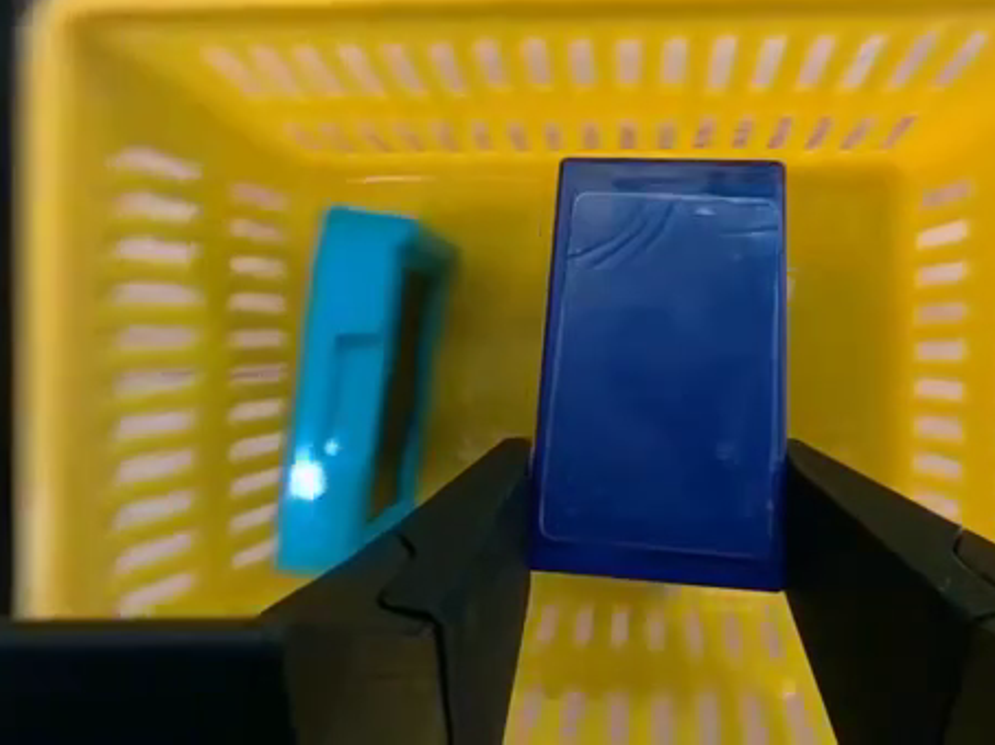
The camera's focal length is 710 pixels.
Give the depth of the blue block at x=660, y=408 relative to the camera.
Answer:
approximately 9.7 cm
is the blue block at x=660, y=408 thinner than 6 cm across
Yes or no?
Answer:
yes
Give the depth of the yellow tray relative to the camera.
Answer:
approximately 11.2 cm
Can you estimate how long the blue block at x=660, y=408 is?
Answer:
approximately 5.8 cm
